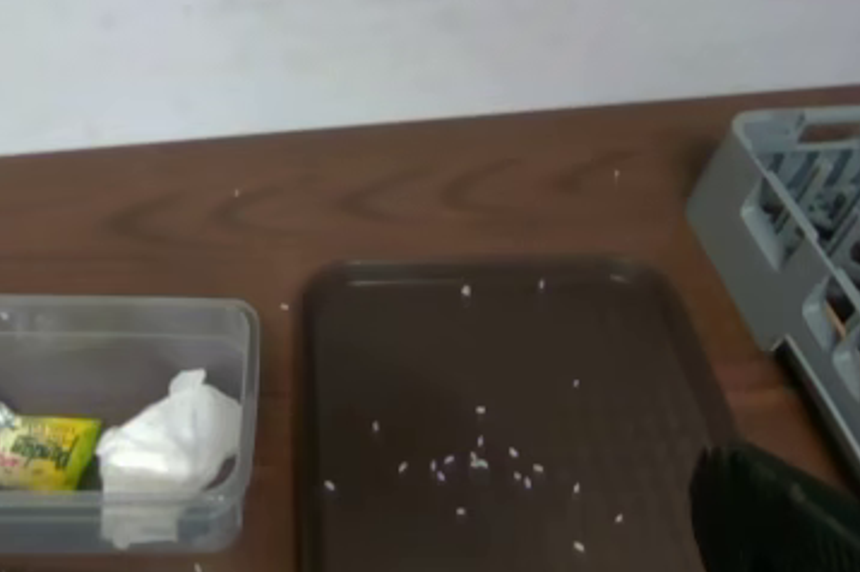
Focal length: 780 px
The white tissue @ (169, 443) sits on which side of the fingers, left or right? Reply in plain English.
With the gripper as reference, the white tissue @ (169, 443) sits to the left.
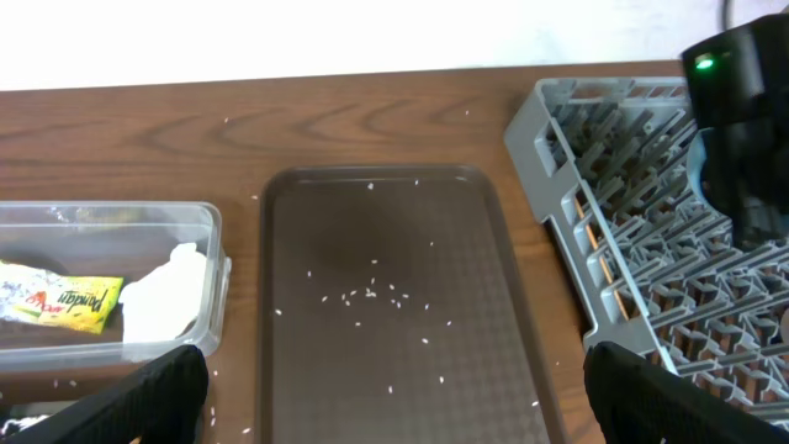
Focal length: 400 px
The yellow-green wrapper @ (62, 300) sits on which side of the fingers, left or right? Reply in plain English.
With the gripper as reference, the yellow-green wrapper @ (62, 300) sits to the left.
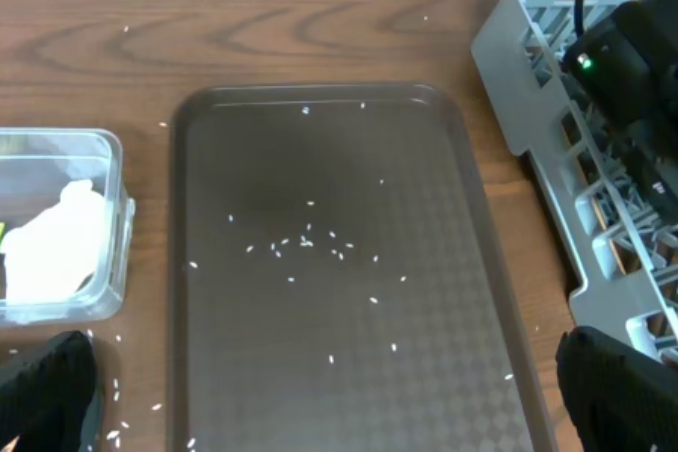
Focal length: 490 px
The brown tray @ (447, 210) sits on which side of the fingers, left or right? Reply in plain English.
With the gripper as reference, the brown tray @ (447, 210) sits to the right.
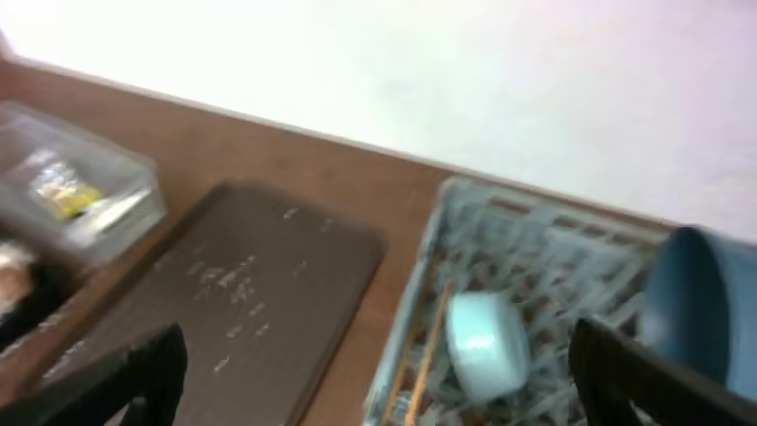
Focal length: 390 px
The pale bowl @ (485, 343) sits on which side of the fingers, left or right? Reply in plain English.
With the gripper as reference, the pale bowl @ (485, 343) sits to the right.
